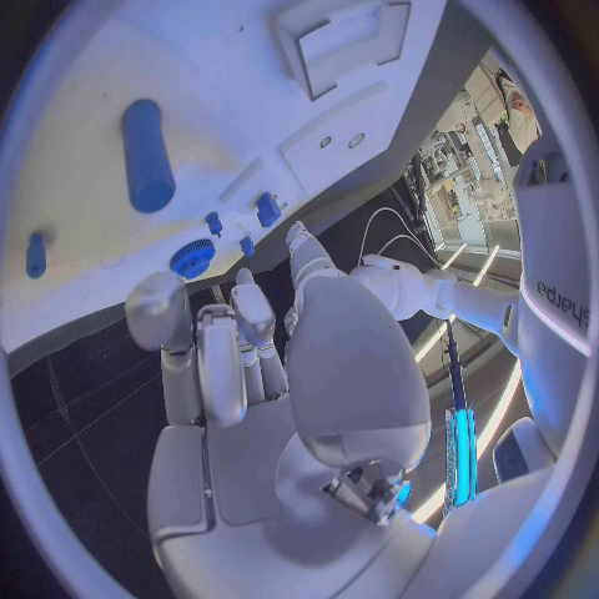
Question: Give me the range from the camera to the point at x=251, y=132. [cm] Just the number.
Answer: 8.9

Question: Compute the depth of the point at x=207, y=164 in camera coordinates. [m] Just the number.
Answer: 0.090

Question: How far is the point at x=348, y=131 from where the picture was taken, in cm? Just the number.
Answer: 13.0

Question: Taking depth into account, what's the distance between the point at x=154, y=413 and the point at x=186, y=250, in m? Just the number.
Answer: 0.669

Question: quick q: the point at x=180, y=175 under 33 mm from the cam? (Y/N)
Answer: N

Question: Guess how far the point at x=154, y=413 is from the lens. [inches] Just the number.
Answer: 18.5

